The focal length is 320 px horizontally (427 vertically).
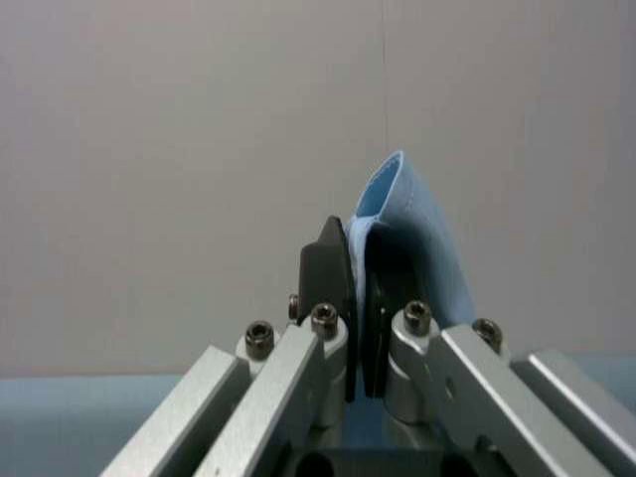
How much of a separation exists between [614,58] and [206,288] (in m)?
0.879

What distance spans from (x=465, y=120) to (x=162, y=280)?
654mm

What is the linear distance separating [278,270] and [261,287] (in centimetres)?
4.2

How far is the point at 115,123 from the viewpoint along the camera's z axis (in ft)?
2.161

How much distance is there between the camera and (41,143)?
0.658 metres

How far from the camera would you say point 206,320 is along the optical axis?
637 mm

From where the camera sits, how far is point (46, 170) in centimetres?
65.7

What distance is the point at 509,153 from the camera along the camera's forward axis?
637 mm

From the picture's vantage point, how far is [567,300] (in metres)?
0.623

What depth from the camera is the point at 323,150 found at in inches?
25.24

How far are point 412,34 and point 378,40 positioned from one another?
7.1cm

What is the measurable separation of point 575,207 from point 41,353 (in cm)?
109.2

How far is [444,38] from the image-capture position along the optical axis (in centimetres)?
64.4

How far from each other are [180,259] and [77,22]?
42.0cm

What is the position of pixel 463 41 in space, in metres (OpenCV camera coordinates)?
(0.300, -0.300, 0.642)

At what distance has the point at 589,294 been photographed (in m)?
0.620

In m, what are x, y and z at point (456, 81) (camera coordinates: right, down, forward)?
(0.285, -0.238, 0.642)

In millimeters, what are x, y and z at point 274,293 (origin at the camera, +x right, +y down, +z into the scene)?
(-79, 79, 634)
